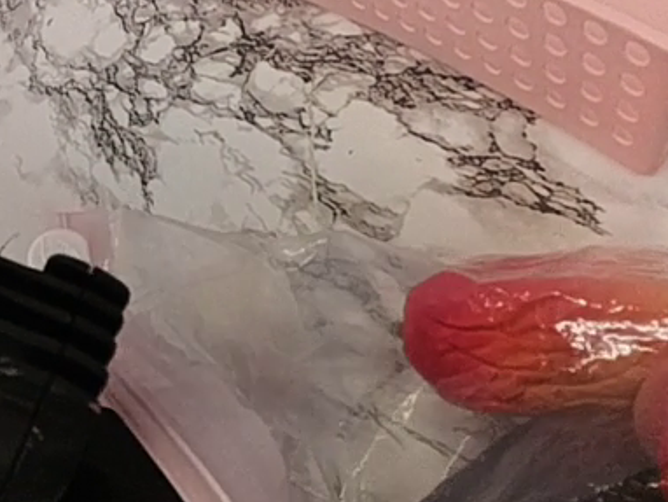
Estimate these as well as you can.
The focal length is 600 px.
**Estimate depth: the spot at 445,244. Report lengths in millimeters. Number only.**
231

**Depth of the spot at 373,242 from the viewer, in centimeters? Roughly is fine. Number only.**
24

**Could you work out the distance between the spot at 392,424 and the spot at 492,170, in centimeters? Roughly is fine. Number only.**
11

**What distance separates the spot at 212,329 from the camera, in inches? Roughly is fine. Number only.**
10

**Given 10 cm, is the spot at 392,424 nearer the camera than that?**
nope

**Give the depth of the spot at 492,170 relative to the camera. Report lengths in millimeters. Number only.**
238

